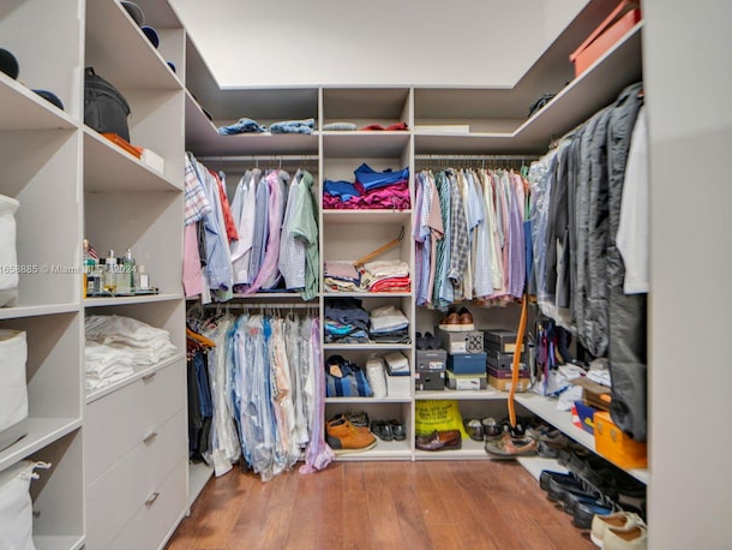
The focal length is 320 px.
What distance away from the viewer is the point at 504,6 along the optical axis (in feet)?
7.29

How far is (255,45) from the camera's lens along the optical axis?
7.29ft

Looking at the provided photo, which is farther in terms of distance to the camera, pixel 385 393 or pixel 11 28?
pixel 385 393

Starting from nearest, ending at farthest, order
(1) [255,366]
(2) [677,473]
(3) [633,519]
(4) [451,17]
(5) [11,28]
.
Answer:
1. (5) [11,28]
2. (2) [677,473]
3. (3) [633,519]
4. (1) [255,366]
5. (4) [451,17]

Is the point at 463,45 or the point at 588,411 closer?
the point at 588,411

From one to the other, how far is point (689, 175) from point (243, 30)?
2.64m

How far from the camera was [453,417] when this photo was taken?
205 cm

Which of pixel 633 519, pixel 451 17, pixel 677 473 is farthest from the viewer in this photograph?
pixel 451 17

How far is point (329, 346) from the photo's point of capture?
184 centimetres

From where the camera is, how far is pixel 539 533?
1349mm

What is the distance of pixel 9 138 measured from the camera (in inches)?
31.4

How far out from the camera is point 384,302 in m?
2.24

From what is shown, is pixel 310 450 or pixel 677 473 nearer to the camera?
pixel 677 473

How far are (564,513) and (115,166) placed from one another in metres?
2.32

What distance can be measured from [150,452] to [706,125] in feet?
6.92

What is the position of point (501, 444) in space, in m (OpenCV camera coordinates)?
(0.80, 1.00, 1.89)

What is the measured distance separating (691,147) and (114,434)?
6.39ft

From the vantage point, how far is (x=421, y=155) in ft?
7.20

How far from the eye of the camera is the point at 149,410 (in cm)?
114

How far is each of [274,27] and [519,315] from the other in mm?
2672

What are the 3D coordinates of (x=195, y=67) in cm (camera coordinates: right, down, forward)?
(-88, -106, 162)

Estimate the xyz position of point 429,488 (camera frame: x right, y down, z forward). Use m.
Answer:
(0.32, 1.09, 1.64)

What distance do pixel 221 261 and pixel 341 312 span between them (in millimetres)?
722
